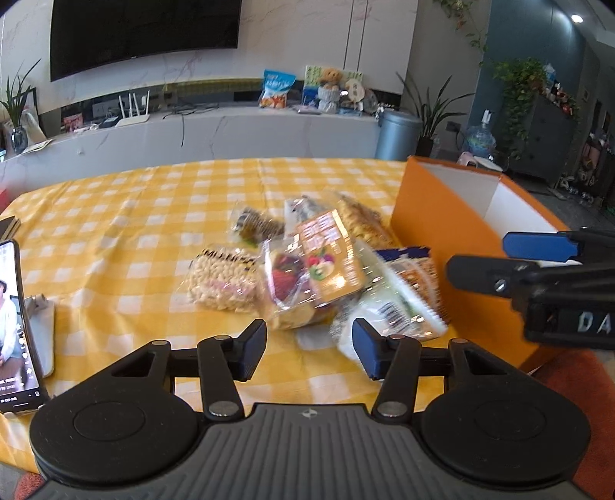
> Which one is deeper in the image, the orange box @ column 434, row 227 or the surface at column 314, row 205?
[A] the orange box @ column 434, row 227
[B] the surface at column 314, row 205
B
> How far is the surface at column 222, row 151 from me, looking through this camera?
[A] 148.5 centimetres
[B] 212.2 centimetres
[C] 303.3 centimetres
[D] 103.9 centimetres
A
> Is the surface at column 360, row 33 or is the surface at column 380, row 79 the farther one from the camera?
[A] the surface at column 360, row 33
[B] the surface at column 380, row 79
B
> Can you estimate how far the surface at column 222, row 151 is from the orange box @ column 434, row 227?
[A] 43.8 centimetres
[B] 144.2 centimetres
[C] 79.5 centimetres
B
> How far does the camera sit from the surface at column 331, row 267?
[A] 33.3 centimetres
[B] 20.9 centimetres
B
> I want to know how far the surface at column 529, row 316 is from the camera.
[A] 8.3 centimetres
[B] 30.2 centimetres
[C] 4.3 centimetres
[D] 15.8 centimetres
A
